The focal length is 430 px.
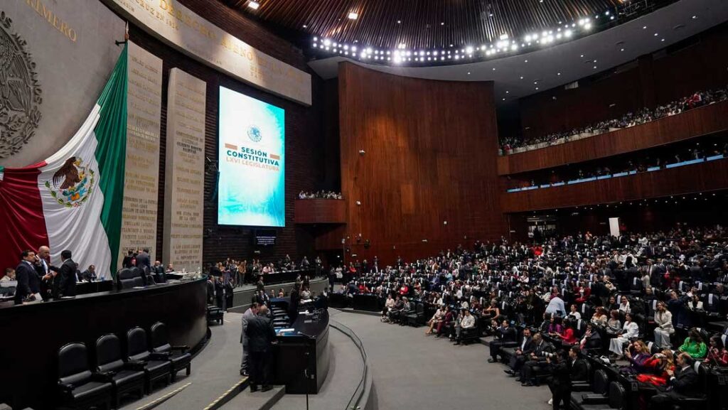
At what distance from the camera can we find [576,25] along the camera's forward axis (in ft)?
64.3

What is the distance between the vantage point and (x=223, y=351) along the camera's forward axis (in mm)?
7406

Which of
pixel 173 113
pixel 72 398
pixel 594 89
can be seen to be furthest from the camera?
pixel 594 89

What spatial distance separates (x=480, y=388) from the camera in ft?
22.9

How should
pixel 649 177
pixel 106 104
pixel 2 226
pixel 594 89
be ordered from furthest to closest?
pixel 594 89 > pixel 649 177 > pixel 106 104 > pixel 2 226

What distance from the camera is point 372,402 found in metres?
6.31

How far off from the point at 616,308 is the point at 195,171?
1291 cm

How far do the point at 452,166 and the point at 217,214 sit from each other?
549 inches

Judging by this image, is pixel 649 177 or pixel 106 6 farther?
pixel 649 177

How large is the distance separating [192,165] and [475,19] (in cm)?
1475

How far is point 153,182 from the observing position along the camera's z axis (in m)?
12.9

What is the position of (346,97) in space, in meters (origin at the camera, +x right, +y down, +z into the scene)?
(-0.88, -5.40, 21.39)

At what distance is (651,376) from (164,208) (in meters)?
13.1

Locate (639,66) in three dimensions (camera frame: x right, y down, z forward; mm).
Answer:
(14300, -7196, 22078)

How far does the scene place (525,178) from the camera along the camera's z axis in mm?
25375

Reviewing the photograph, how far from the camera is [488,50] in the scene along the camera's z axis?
2145 cm

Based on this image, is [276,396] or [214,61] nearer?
[276,396]

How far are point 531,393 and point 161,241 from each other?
11.5 m

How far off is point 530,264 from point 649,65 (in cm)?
1396

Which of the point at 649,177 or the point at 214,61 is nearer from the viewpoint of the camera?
the point at 214,61

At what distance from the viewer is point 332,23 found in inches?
773

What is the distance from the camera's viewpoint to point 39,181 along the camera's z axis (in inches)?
340

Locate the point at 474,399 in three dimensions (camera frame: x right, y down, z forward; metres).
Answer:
(1.67, 2.95, 6.44)
